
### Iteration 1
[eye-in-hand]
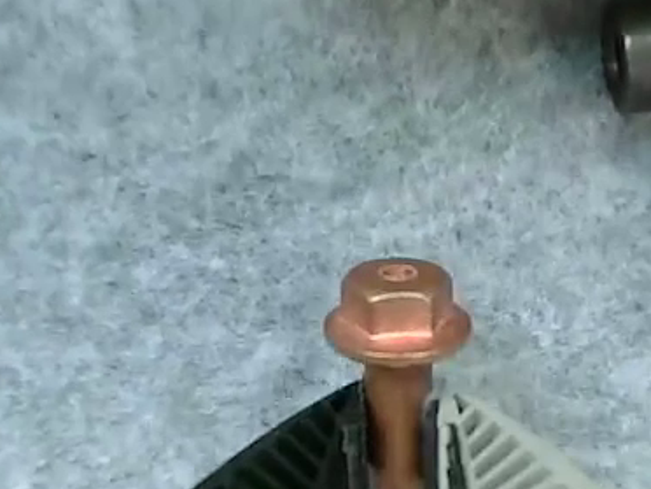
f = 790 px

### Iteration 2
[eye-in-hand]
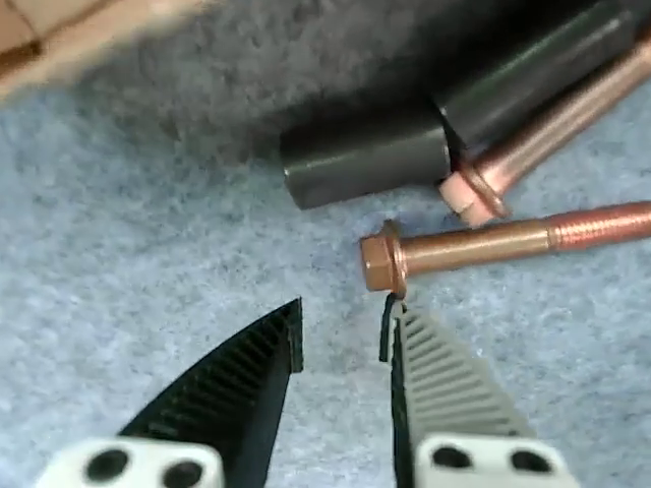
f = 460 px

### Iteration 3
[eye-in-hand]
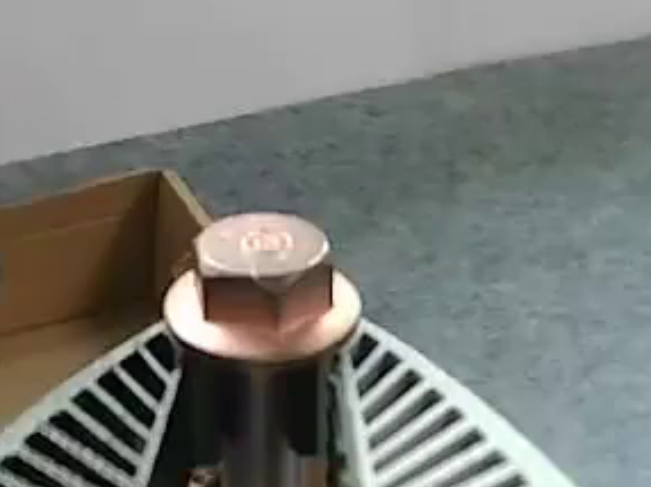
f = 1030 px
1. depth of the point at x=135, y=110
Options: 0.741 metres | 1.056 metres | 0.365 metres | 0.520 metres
0.520 metres
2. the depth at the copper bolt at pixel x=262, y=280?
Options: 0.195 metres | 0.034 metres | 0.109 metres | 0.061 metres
0.109 metres
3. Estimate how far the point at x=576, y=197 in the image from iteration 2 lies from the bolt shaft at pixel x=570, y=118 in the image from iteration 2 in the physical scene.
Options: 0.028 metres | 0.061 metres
0.028 metres
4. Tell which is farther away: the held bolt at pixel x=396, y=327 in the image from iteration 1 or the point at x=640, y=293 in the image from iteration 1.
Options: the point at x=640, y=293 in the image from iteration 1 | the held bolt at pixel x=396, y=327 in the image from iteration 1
the point at x=640, y=293 in the image from iteration 1
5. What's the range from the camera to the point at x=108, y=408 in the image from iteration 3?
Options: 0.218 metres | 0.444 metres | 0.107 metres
0.107 metres
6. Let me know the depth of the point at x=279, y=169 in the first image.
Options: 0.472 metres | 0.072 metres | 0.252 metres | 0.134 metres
0.134 metres
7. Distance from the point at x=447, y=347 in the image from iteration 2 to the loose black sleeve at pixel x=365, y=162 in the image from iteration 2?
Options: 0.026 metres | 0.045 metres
0.045 metres
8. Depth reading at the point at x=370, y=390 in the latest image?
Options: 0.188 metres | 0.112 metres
0.112 metres
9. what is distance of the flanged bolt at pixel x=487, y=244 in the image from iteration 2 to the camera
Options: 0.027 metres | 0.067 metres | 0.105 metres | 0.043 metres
0.105 metres
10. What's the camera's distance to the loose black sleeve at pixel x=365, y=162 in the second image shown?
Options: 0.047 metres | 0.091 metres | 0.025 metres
0.091 metres
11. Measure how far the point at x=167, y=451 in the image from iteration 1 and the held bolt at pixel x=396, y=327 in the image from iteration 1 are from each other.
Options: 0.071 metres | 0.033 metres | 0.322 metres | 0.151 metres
0.071 metres
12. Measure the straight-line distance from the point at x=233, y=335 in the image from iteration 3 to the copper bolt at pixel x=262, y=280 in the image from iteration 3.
0.007 metres
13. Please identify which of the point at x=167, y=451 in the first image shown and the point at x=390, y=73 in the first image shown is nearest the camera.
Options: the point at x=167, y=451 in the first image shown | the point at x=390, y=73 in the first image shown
the point at x=390, y=73 in the first image shown
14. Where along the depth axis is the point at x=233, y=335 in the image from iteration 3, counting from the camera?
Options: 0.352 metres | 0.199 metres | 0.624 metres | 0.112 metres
0.112 metres
